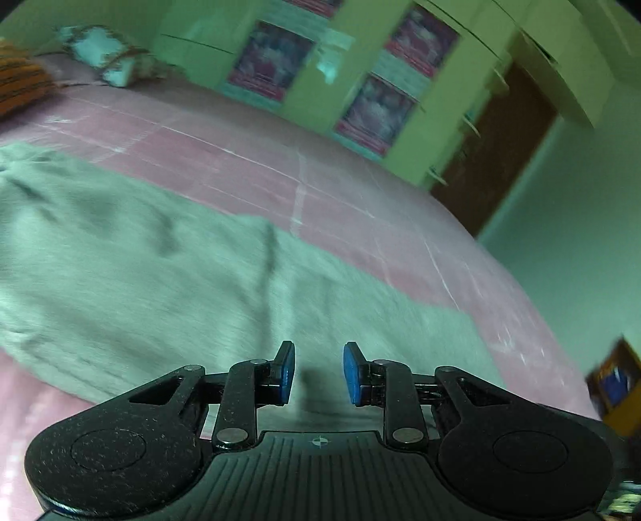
Tell me the distance between the camera and the spot at 422,89. (in metres)

1.6

Estimate, in the real 3D scene, the distance from the brown door at pixel 497,156 to the pink bed at pixel 320,192. (in metres)

2.5

What's the depth of the brown door at pixel 497,156 in this frame in metres?

2.2

Estimate the distance that separates the spot at 517,181 and the spot at 309,303. (in metres)

3.0

Guess how far the spot at 517,181 is from the lens. (in metres)

2.4

depth of the spot at 323,43 relative to the spot at 309,303, how much more
(in metres)

1.1

How do the spot at 540,233 and the pink bed at pixel 320,192 compare, which is closer to the camera?

pink bed at pixel 320,192

